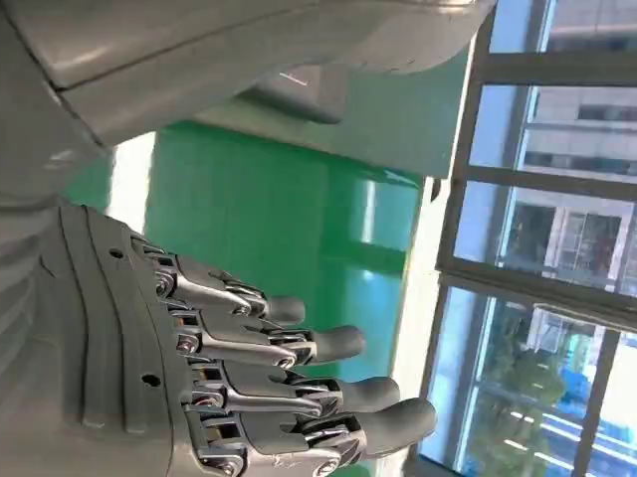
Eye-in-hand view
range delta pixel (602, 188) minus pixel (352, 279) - 156 centimeters
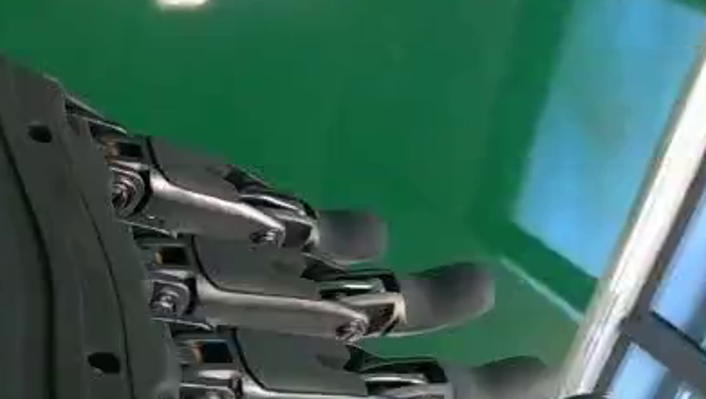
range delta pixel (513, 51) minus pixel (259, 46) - 14 centimeters
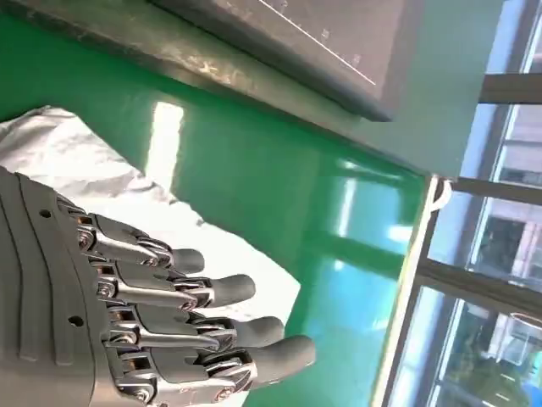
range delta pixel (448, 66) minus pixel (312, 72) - 26 centimeters
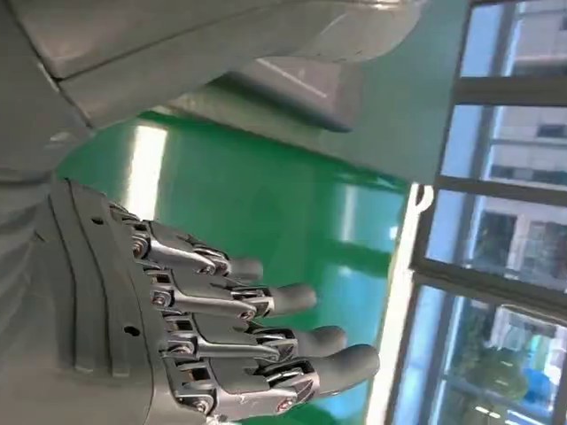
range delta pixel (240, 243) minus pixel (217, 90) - 11 centimeters
